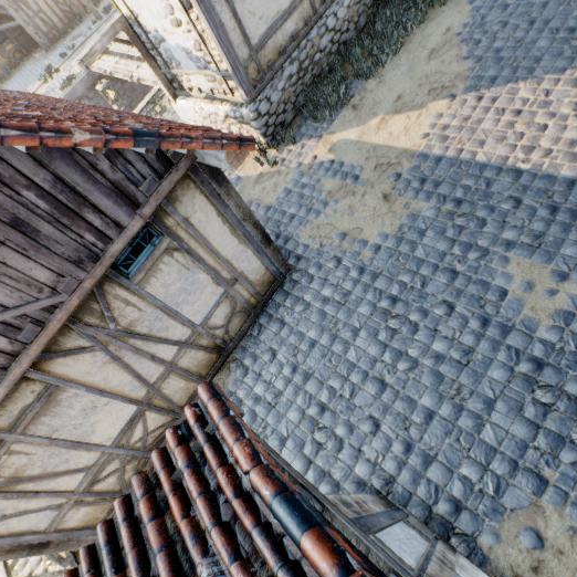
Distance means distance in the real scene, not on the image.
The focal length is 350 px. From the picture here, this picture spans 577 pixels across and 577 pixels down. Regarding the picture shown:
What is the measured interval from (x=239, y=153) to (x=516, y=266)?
4117 millimetres

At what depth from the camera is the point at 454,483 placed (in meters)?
4.14

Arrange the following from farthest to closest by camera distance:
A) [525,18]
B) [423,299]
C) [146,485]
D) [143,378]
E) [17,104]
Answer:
[525,18], [423,299], [143,378], [17,104], [146,485]

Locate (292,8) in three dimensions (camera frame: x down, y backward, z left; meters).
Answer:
(-5.89, -7.87, -0.07)

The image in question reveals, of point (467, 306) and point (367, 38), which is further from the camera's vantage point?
point (367, 38)

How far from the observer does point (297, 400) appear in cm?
538

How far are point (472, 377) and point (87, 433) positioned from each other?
5241 mm

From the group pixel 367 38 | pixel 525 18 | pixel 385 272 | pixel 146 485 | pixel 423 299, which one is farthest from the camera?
pixel 367 38

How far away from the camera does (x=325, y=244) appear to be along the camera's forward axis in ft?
21.8

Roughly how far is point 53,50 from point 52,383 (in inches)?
1025

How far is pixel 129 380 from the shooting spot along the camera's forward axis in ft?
16.0

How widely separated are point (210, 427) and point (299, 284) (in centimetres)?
437

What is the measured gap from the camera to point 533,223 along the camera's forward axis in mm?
5319

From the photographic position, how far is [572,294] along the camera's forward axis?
4.67 meters

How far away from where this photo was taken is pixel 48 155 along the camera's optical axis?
9.96 ft

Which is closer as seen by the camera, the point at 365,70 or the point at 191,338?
the point at 191,338

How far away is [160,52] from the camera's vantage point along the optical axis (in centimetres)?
854

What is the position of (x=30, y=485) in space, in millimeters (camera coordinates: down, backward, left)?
(2559, -4326, 3340)

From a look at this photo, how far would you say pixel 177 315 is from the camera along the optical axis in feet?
16.6

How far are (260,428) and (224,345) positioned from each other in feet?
4.99

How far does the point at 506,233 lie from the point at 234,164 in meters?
4.16

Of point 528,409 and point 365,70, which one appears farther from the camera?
point 365,70

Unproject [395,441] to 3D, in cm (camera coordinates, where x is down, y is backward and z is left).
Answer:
(204, -460, -141)
